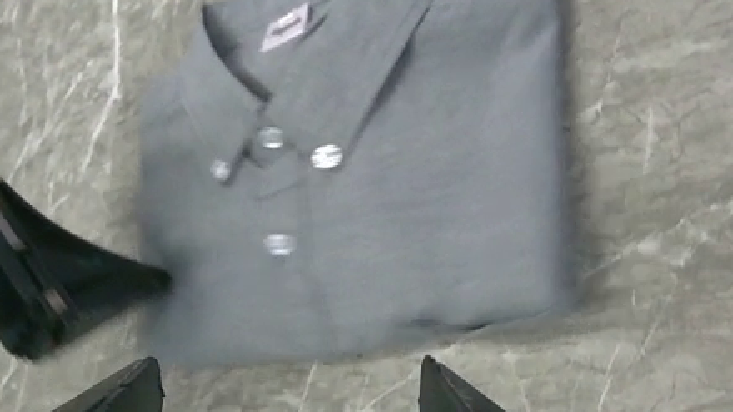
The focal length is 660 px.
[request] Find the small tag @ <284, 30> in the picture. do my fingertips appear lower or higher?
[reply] lower
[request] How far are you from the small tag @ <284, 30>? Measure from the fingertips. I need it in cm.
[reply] 29.0
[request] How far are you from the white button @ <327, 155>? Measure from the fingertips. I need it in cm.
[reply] 22.9
